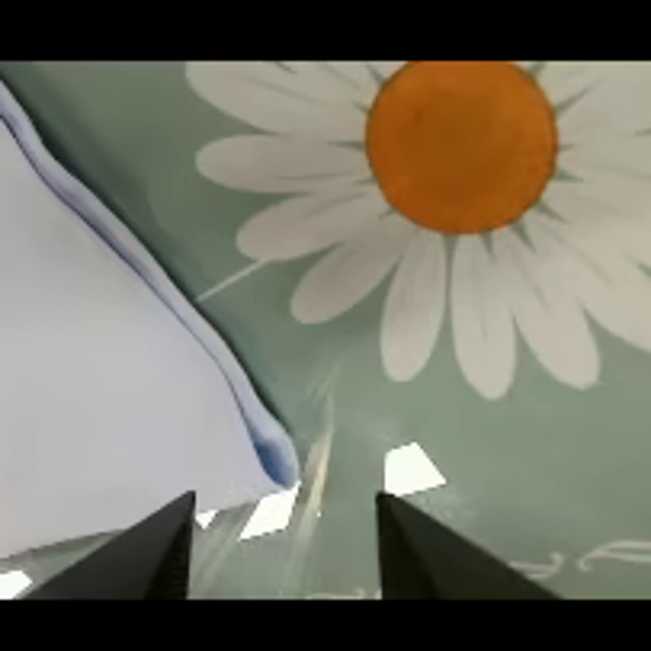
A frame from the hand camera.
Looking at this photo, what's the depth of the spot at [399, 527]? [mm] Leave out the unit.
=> 171
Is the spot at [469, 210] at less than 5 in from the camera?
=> No
